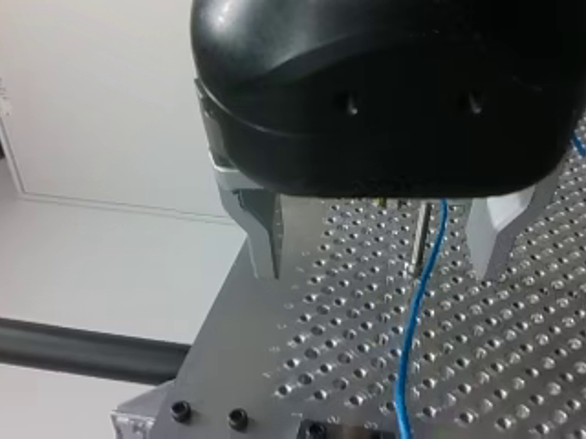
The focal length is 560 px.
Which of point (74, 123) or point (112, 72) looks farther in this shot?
point (74, 123)

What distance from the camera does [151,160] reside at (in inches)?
62.43

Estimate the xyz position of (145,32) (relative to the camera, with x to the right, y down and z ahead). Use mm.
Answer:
(-350, -448, 1375)

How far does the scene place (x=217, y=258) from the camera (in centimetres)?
152.3

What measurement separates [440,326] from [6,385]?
1097 mm

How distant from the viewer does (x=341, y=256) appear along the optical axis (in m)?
0.41

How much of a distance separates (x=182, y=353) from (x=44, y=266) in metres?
1.24

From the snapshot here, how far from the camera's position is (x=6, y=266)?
4.862 feet

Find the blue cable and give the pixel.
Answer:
[411,321]

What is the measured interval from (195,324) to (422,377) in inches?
41.41

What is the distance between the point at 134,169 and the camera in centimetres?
161.5

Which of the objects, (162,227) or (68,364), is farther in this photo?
(162,227)

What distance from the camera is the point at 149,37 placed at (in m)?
1.38

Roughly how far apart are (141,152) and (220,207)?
26.1cm

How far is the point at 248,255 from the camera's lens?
1.361 ft

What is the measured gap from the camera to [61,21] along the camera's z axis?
1.40 m

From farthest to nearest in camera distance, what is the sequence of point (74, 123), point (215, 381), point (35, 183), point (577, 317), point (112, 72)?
point (35, 183) > point (74, 123) > point (112, 72) > point (577, 317) > point (215, 381)

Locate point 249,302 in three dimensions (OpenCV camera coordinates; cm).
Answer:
(-2.9, 5.6, 37.3)
